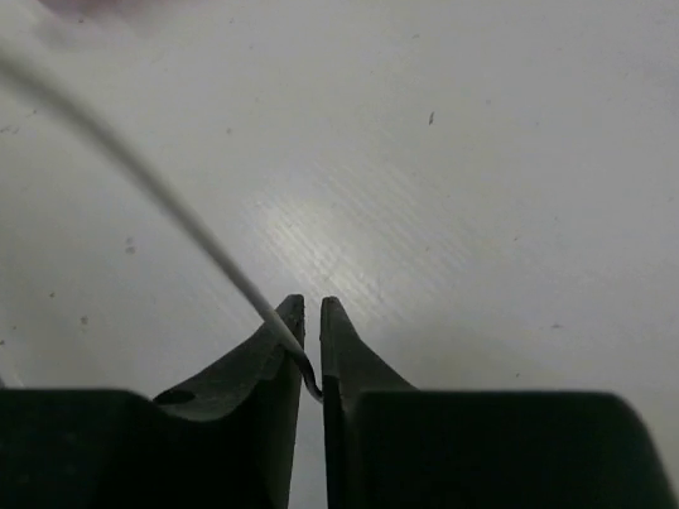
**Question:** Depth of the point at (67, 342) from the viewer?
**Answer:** The depth is 0.225 meters.

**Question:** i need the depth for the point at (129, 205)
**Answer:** Depth: 0.247 meters.

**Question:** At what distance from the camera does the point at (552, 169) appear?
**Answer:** 0.217 meters, roughly.

